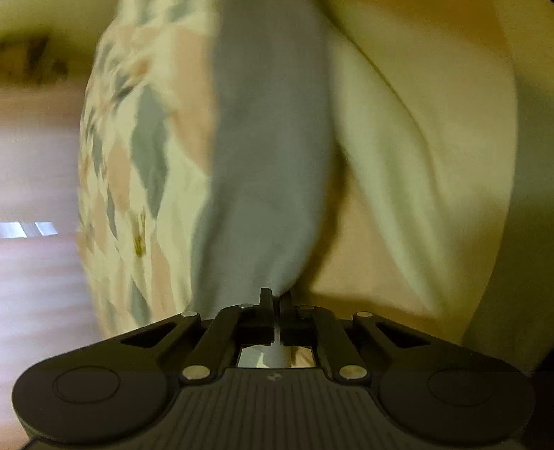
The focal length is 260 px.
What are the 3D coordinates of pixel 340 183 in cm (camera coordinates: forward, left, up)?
(14.8, -3.6, 2.4)

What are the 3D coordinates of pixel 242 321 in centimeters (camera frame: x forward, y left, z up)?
(9.8, 1.3, -3.7)

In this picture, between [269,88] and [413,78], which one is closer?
[413,78]

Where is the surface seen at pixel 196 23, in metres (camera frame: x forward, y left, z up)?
(0.249, 0.100, 0.252)

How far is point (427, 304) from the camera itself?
0.378ft

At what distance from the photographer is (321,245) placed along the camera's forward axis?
0.509ft

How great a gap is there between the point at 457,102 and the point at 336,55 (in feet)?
0.253

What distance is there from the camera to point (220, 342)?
7.5 centimetres

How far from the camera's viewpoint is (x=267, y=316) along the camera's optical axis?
0.344ft

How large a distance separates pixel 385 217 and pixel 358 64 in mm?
93

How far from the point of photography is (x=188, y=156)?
10.67 inches

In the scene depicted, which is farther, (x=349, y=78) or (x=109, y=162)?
(x=109, y=162)

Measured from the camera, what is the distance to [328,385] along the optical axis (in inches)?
2.20

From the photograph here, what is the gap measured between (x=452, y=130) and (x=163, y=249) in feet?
1.044

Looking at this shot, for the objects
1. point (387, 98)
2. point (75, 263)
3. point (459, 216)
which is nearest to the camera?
point (459, 216)

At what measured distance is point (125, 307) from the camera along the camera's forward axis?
44.0 centimetres

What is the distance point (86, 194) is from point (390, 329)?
0.902 metres

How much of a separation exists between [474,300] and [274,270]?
0.117 meters

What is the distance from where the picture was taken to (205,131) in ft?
0.808

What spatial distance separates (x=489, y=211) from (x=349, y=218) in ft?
0.258

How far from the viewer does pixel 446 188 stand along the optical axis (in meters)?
0.110

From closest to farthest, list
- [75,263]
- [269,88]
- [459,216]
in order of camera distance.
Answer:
1. [459,216]
2. [269,88]
3. [75,263]

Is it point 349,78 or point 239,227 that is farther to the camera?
point 239,227
